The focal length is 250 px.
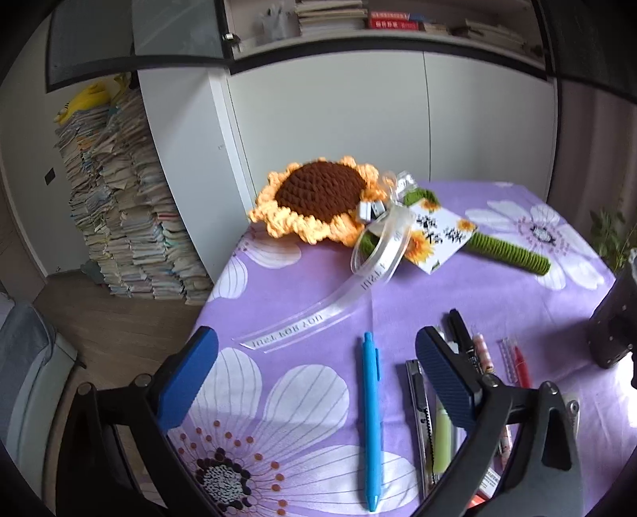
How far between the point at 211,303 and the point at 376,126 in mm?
568

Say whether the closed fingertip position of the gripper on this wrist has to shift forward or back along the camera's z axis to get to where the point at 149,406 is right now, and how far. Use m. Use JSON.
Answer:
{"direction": "back", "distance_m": 0.077}

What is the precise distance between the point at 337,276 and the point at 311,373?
4.56 inches

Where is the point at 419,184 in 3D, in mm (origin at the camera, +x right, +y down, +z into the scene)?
(196, -148, 435)

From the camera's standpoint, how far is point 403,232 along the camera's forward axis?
22.8 cm

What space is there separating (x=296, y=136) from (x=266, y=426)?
63.1 centimetres

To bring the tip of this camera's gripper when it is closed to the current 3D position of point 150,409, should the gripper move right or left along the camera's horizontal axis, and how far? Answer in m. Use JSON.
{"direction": "left", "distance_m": 0.053}

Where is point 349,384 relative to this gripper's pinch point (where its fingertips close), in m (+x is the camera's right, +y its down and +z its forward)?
(0.022, 0.059, 0.035)

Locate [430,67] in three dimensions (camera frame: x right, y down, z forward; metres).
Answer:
(0.285, -0.497, 0.435)

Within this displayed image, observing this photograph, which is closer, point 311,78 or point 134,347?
point 311,78

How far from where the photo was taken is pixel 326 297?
9.55 inches

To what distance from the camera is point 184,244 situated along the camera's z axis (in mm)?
855

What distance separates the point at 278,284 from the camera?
0.889 ft

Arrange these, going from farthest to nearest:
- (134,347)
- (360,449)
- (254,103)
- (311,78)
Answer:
(134,347) > (254,103) > (311,78) > (360,449)

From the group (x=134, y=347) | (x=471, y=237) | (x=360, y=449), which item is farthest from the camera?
(x=134, y=347)

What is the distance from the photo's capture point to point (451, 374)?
75 millimetres

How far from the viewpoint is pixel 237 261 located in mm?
316

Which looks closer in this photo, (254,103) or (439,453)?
(439,453)

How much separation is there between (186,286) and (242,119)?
75.8cm

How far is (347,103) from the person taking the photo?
52.5 centimetres

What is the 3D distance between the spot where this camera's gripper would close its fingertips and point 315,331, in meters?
0.086

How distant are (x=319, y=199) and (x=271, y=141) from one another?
1.345 ft

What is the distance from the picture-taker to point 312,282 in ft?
0.870

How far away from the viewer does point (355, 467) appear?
0.371 feet

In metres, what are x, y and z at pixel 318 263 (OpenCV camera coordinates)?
(-0.001, 0.004, 0.289)

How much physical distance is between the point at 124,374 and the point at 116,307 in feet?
1.781

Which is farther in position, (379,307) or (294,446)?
(379,307)
